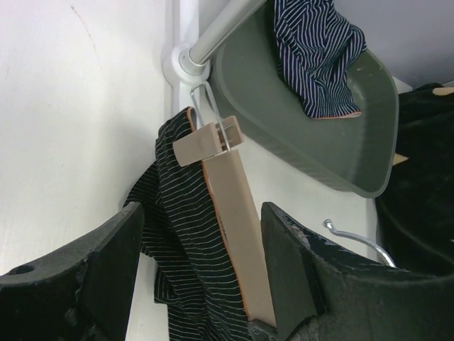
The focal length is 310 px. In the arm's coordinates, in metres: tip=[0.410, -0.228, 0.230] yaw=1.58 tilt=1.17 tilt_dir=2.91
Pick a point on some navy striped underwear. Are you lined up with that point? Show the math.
Navy striped underwear: pixel (321, 44)
Spot straight below the gripper: (107, 227)
Gap right in the image ≈ 0.301 m
Gap up in the image ≈ 0.288 m
Image right, in the arm's axes = (cos(yaw), sin(yaw)) = (cos(1.58), sin(1.58)) = (-0.009, 1.000)
Image up, in the arm's axes = (-sin(yaw), cos(yaw)) = (-1.000, -0.009)
Move = gap right · image right + gap up · image up = 0.301 · (-0.009, 1.000) + 0.288 · (-1.000, -0.009) = (-0.291, 0.298) m
New position = tip + move = (0.410, -0.228) + (-0.291, 0.298) = (0.119, 0.070) m
Length of the move = √((-0.291)² + 0.298²) = 0.417 m
Lined up (within 0.02 m)? 0.417 ≥ 0.02, so no
